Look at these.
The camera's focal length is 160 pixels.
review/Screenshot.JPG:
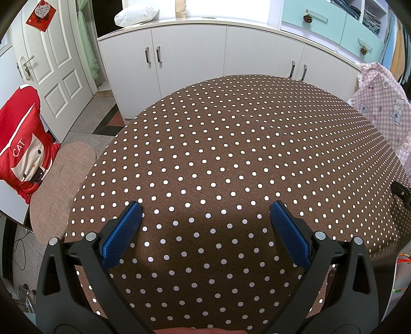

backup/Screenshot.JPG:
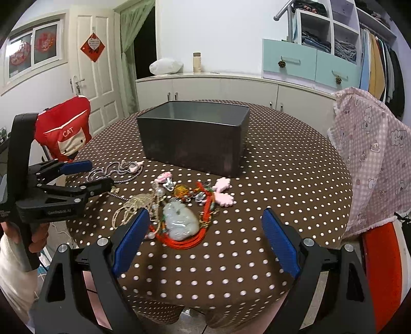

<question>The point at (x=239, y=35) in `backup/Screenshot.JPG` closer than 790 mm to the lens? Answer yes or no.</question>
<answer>No</answer>
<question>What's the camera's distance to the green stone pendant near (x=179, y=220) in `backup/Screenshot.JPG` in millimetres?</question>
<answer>137 mm</answer>
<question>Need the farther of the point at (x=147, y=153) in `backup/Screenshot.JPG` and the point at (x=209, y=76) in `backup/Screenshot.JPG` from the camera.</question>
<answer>The point at (x=209, y=76) in `backup/Screenshot.JPG`</answer>
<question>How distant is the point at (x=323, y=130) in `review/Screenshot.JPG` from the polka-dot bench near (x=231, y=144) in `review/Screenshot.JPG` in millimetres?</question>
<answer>136 mm</answer>
